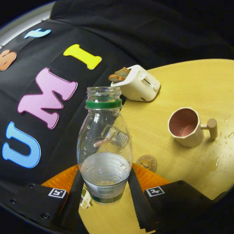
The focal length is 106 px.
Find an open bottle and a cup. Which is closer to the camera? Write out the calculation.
Open bottle: pixel (104, 146), depth ≈ 8.7 cm
Cup: pixel (185, 126), depth ≈ 24.1 cm
Compare the depths: 8.7 < 24.1
Closer: open bottle
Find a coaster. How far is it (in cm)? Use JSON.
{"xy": [147, 162], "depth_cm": 30.9}
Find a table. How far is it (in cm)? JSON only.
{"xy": [188, 81], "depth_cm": 31.3}
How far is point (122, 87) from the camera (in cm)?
44.4
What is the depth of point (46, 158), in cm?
56.8
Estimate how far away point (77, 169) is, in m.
0.12
